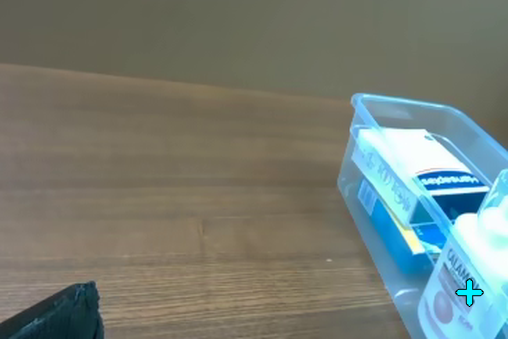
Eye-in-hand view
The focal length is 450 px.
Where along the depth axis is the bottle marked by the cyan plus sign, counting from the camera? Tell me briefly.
0.27 meters from the camera.
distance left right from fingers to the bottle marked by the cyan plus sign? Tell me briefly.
Estimate: 0.09 meters right.
